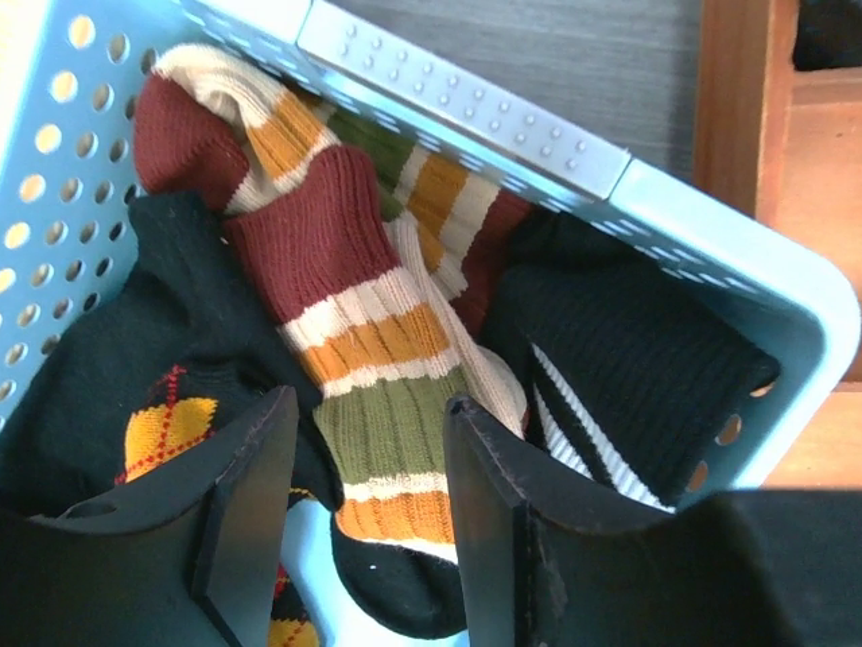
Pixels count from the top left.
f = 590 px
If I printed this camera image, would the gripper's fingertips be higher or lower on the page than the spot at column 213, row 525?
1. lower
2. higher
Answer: 2.
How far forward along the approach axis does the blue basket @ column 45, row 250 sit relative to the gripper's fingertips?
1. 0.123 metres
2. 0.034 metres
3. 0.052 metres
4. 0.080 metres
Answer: 3.
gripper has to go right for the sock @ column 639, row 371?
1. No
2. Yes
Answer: 2.
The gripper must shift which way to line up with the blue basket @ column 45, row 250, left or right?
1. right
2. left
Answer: 2.
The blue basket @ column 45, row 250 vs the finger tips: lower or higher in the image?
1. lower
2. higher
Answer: 2.
